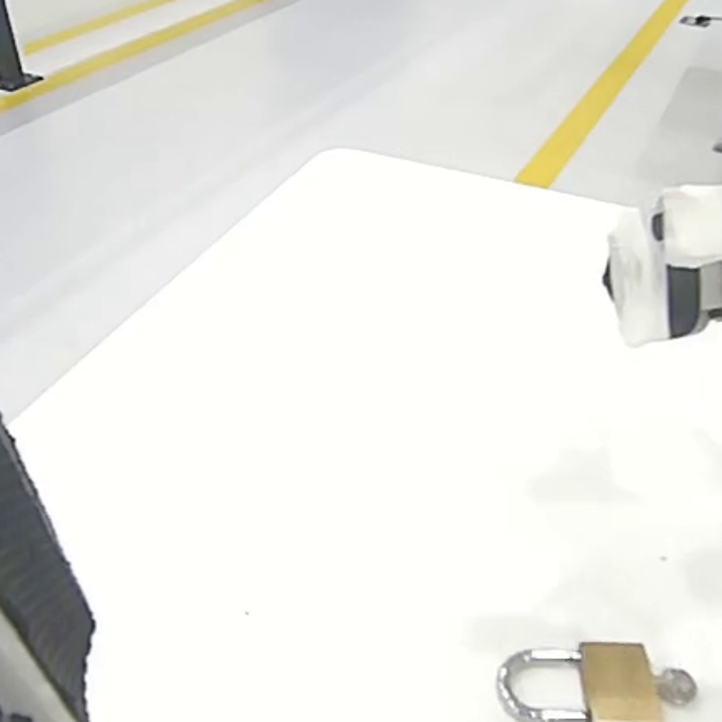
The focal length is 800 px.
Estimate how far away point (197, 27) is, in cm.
292.2
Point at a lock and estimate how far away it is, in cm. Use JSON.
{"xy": [622, 696], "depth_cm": 37.8}
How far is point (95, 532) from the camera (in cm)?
43.9
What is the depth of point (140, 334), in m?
0.568
